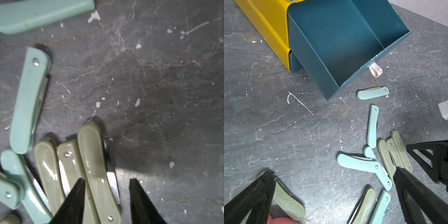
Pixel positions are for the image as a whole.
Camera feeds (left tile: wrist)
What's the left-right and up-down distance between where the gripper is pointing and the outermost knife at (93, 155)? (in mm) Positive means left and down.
15, -4
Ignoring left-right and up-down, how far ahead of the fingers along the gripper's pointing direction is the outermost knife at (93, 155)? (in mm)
24
